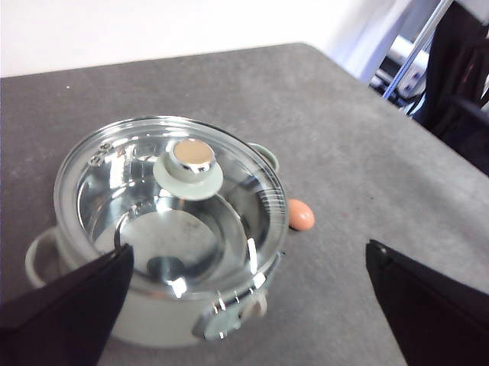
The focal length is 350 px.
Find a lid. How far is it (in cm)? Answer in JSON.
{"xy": [172, 187], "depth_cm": 33.0}
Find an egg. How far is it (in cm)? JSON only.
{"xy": [301, 215], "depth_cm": 54.3}
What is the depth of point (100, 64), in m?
0.701
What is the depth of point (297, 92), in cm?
85.3
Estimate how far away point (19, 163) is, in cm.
50.1
